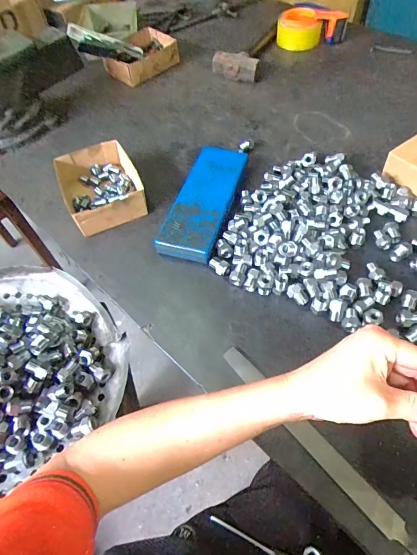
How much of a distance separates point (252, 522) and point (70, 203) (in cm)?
56.4

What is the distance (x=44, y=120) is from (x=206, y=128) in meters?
0.357

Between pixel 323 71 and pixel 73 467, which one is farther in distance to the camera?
pixel 323 71

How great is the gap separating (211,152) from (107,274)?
0.301 m

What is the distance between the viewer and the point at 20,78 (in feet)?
2.579

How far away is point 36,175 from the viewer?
738mm

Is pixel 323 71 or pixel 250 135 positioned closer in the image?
pixel 250 135

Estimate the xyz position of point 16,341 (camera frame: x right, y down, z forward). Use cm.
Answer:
(-26.7, 9.0, 51.3)

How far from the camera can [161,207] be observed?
64.3 centimetres

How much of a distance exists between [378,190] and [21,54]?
0.787 meters

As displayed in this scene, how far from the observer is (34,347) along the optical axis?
496mm

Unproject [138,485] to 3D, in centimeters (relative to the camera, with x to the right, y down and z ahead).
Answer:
(-5.9, 17.4, 30.9)

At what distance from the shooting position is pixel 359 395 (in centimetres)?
27.3

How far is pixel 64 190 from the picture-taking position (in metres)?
0.642

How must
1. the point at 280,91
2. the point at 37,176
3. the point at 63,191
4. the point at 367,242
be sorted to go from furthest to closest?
the point at 280,91
the point at 37,176
the point at 63,191
the point at 367,242

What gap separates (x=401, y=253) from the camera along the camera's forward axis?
54.4 cm

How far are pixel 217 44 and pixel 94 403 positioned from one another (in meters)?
0.946

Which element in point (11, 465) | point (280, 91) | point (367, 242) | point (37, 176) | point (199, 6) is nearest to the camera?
point (11, 465)

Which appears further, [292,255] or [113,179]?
[113,179]

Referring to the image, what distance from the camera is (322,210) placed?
0.575 m

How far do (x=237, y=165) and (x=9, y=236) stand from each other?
1.150 meters

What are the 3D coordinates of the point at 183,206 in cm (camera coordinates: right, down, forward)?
(-4.1, -11.7, 60.8)

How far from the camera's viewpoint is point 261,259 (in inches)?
21.36
